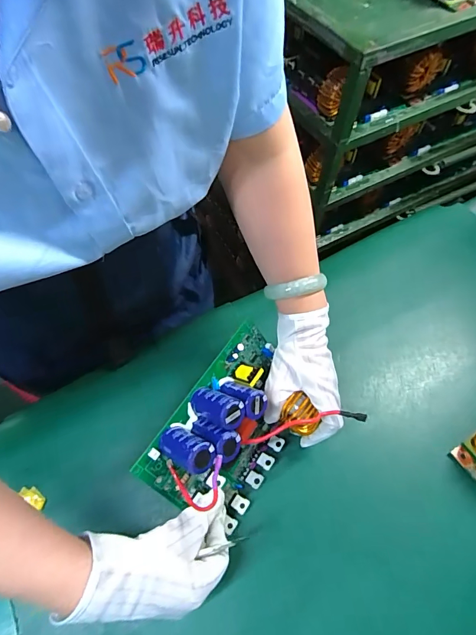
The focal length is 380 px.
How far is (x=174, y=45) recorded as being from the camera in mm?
237

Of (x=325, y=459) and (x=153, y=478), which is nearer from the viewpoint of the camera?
(x=153, y=478)

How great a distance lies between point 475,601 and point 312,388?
0.281m

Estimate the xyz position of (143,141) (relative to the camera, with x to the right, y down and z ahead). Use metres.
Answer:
(-0.066, -0.122, 0.269)

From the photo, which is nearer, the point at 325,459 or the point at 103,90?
the point at 103,90

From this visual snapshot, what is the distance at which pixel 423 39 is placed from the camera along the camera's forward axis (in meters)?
0.478

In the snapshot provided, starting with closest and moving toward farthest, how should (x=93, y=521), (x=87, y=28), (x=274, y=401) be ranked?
(x=87, y=28) < (x=274, y=401) < (x=93, y=521)

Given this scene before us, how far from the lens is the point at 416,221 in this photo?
0.624 meters

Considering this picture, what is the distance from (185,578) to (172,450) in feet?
0.339

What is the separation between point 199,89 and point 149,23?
0.174 ft

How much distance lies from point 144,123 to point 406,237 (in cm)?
48.0

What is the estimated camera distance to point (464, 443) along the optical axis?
466 mm

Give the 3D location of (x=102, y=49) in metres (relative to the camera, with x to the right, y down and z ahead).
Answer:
(-0.078, -0.153, 0.223)

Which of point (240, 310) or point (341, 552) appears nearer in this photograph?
point (341, 552)

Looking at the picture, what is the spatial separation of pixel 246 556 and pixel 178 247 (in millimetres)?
397

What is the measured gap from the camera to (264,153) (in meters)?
0.357

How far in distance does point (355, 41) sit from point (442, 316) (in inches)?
14.64

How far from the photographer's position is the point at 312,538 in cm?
43.0

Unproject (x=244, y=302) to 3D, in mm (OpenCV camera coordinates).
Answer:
(9, -21, 552)

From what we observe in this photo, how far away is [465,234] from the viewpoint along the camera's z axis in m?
0.626

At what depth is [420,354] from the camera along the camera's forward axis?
0.526m

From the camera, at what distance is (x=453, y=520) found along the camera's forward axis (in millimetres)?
434

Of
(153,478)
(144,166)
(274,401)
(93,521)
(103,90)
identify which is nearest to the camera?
(103,90)
